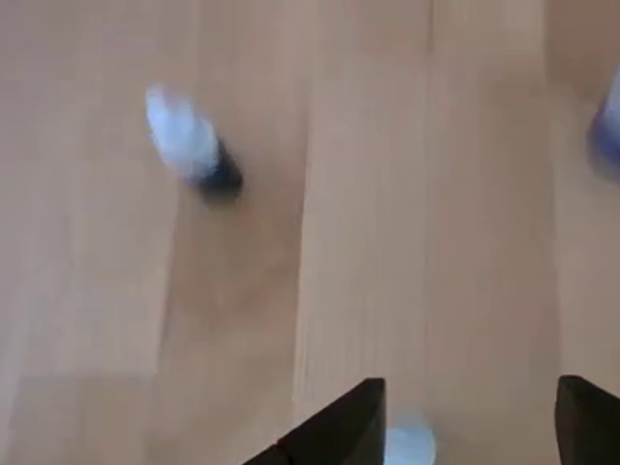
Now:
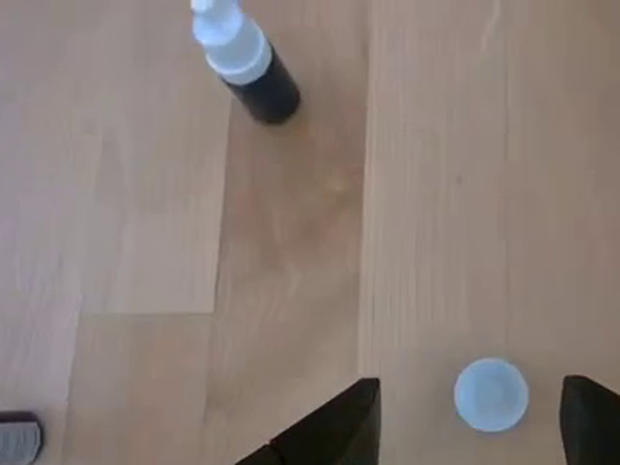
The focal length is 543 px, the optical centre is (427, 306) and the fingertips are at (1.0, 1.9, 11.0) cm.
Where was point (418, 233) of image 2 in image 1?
[348, 302]
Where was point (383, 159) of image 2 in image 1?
[318, 238]
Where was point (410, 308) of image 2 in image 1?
[339, 368]
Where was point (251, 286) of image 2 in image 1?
[193, 350]
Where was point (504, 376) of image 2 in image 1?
[418, 432]
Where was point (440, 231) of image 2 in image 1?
[367, 301]
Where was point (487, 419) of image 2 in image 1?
out of view
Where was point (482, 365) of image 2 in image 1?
[401, 420]
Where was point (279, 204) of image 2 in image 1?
[223, 276]
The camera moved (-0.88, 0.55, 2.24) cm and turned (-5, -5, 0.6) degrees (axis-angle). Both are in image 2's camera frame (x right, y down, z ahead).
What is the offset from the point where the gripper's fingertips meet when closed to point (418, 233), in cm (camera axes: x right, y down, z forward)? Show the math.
Same point in image 1: (348, 302)
Lens distortion: small
Corrected for the turn = (348, 302) rotated by (5, 5, -0.6) degrees = (395, 255)
Disparity in x = 395 - 418 = -23 px
Pixels from centre = 395 - 427 = -32 px
Depth = (focal length × move right - pixels from centre × move ahead) / disparity = (543 × (-0.88) - (-32) × 2.24) / (-23) = (-477.84 - (-71.68)) / (-23) = -406.16 / (-23) = 17.7 cm
Right of the camera = (x - centre x) × depth / focal length = (418 - 427) × 17.7 / 543 = -0.3 cm
Down from the camera = (y - centre y) × depth / focal length = (233 - 306) × 17.7 / 543 = -2.4 cm
From the fingertips = (right, down, depth) - fingertips = (-0.3, -2.4, 17.7) - (1.0, 1.9, 11.0) = (-1.3, -4.3, 6.7) cm
Between the fingers? no
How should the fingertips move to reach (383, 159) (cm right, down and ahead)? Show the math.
Same point in image 1: (318, 238)
Lens distortion: small
Corrected for the turn = (318, 238) rotated by (5, 5, -0.6) degrees = (364, 191)
Disparity in y = 191 - 159 = 32 px
Pixels from centre = 191 - 306 = -115 px
Depth = (focal length × move down - pixels from centre × move ahead) / disparity = (543 × 0.55 - (-115) × 2.24) / 32 = (298.65 - (-257.6)) / 32 = 556.25 / 32 = 17.4 cm
Right of the camera = (x - centre x) × depth / focal length = (383 - 427) × 17.4 / 543 = -1.4 cm
Down from the camera = (y - centre y) × depth / focal length = (159 - 306) × 17.4 / 543 = -4.7 cm
From the fingertips = (right, down, depth) - fingertips = (-1.4, -4.7, 17.4) - (1.0, 1.9, 11.0) = (-2.4, -6.6, 6.4) cm
Between the fingers? no
